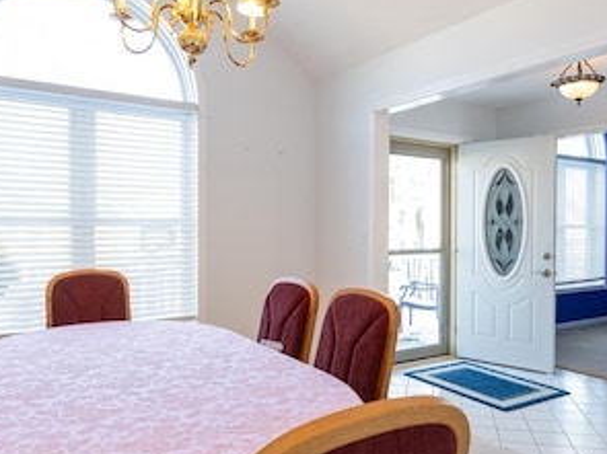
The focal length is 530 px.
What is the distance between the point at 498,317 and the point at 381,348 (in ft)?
10.4

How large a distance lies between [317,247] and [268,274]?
19.4 inches

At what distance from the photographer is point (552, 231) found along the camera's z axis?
4.32 meters

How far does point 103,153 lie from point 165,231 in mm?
670

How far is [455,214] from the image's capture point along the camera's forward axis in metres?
5.18

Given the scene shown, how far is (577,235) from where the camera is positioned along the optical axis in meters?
6.34

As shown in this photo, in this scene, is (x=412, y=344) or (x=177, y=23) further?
(x=412, y=344)

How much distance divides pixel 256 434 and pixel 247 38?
135 cm

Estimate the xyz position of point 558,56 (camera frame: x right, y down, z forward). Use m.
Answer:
(1.28, -0.85, 2.54)

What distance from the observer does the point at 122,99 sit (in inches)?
144

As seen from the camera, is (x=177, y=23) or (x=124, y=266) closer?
(x=177, y=23)

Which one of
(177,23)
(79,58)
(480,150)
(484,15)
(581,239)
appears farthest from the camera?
(581,239)

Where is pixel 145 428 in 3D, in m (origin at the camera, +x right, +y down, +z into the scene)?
(-0.38, 0.50, 1.33)

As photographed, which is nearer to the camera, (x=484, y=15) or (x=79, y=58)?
(x=484, y=15)

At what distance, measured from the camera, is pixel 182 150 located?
3937mm

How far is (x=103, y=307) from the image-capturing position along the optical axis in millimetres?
2950

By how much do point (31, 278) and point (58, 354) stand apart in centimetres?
160

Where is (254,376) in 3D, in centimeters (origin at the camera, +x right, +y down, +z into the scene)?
(-15, 50, 176)

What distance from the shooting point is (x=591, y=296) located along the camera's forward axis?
6.53m

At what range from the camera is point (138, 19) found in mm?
3769

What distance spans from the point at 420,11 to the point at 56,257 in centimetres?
278

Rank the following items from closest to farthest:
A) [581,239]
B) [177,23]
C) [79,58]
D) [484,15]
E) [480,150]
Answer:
[177,23]
[484,15]
[79,58]
[480,150]
[581,239]

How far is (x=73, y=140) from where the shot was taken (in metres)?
3.58
